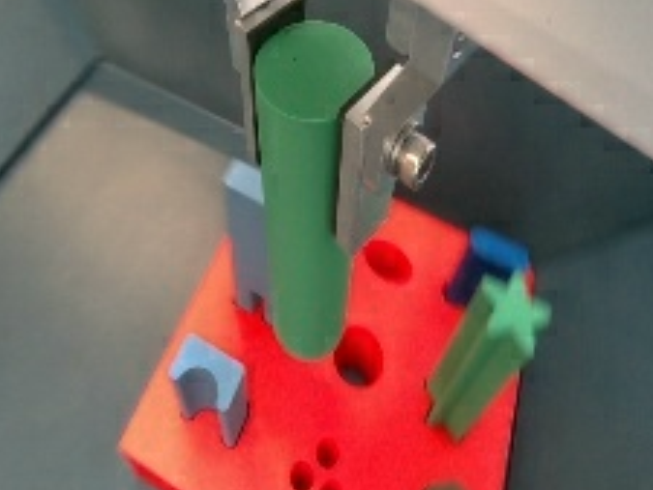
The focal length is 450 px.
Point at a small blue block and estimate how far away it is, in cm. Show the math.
Pixel: (201, 375)
Opposite edges: (172, 364), (245, 411)
Size in pixels = sqrt((245 - 172)^2 + (411 - 364)^2) = 87 px
Physical size ≈ 5.0 cm
Distance from the camera = focal length * physical size / size in pixels = 450 * 5.0 / 87 = 25.9 cm
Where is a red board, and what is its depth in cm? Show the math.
Pixel: (361, 453)
Opposite edges: (183, 316), (502, 476)
Size in pixels = sqrt((502 - 183)^2 + (476 - 316)^2) = 357 px
Physical size ≈ 23.1 cm
Distance from the camera = focal length * physical size / size in pixels = 450 * 23.1 / 357 = 29.1 cm
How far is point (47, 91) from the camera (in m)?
0.473
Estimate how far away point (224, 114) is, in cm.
48.3
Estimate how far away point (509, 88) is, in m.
0.336
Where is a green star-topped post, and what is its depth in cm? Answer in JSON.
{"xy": [500, 329], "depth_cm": 22.0}
